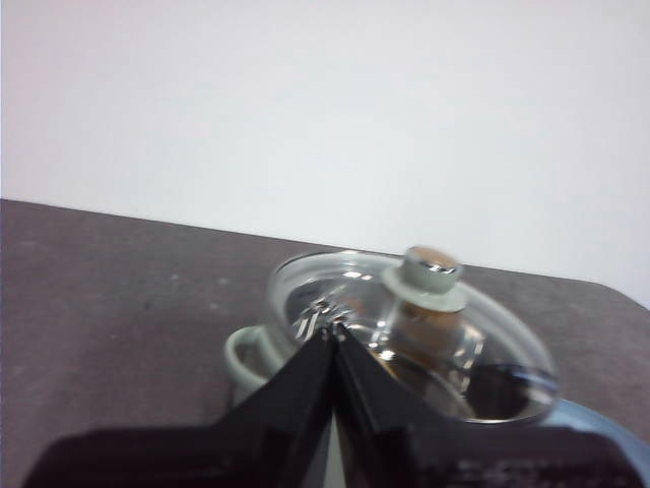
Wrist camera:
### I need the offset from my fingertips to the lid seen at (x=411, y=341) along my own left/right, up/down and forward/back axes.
right by 66 millimeters, down by 139 millimeters, forward by 219 millimeters

